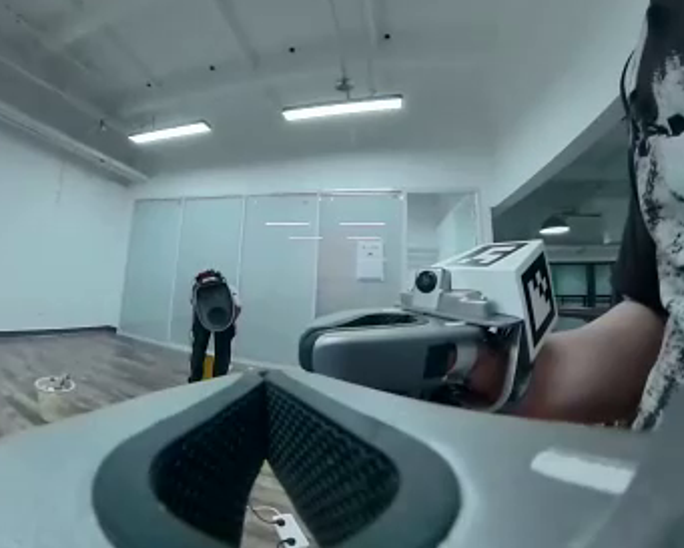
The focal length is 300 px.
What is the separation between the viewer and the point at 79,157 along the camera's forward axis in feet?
10.60

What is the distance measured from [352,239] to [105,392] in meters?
3.27

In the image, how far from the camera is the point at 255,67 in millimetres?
3036

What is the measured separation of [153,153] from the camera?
436.4 centimetres

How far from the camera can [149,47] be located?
2.46 metres

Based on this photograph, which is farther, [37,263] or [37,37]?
[37,263]

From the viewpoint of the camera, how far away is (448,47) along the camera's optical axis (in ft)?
9.55

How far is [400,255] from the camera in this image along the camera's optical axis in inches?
153.41

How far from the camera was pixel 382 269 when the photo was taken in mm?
3903

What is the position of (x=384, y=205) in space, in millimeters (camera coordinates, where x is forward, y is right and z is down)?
(3954, 568, -877)

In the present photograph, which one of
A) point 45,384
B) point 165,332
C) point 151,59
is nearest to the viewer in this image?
point 45,384

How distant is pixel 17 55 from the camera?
65.64 inches

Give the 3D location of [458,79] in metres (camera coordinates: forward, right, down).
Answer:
(3.363, 1.591, -2.343)

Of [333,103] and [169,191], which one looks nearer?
[333,103]

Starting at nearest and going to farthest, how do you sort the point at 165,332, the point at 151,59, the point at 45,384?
the point at 45,384 → the point at 151,59 → the point at 165,332

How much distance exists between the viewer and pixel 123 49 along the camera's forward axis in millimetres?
2367

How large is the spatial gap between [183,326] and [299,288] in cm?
191.1

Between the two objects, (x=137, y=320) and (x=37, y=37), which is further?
(x=137, y=320)

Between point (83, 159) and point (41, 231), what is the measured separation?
1401mm

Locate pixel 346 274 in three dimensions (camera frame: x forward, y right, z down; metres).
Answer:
(3.937, 0.055, 0.001)

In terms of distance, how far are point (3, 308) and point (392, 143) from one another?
5713 mm

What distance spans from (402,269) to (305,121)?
2.52 m

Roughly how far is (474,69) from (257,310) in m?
4.15
